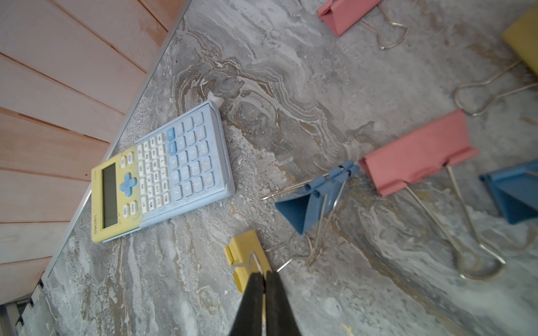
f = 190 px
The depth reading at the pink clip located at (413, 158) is 10.2 cm.
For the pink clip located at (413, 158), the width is 2.5 cm.
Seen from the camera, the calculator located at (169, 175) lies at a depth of 16.1 cm.
